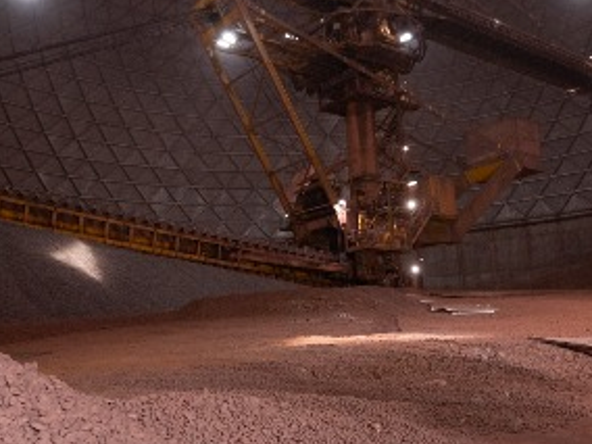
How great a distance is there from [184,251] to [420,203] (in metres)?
6.24

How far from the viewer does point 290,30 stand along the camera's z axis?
47.5 ft

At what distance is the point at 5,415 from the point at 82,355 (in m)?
5.58

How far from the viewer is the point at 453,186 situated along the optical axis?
52.2ft

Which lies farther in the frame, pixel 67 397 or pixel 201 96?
pixel 201 96

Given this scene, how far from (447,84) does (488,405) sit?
87.3 feet

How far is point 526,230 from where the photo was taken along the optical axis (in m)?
25.0

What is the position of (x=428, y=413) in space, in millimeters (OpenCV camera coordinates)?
(821, 1206, 3558)

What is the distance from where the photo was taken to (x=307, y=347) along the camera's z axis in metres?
7.05

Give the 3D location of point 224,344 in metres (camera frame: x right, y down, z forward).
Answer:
(-0.98, 1.69, 7.76)

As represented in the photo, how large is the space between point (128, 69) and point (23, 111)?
530 centimetres

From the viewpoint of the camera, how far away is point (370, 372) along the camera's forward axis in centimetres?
505

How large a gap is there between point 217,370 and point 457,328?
192 inches

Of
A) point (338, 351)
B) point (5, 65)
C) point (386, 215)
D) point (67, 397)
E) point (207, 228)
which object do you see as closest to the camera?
point (67, 397)

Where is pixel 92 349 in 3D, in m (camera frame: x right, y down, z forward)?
(-2.74, 1.74, 7.71)

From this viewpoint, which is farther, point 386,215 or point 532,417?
point 386,215

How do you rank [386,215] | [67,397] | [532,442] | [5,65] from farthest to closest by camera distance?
[5,65] > [386,215] > [532,442] > [67,397]

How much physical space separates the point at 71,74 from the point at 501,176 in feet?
60.4

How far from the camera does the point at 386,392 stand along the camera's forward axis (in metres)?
4.22

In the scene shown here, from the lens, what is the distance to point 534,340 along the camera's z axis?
6.63m

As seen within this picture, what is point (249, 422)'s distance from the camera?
2.97 meters

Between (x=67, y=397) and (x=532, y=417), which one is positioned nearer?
(x=67, y=397)

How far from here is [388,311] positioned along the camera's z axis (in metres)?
11.3
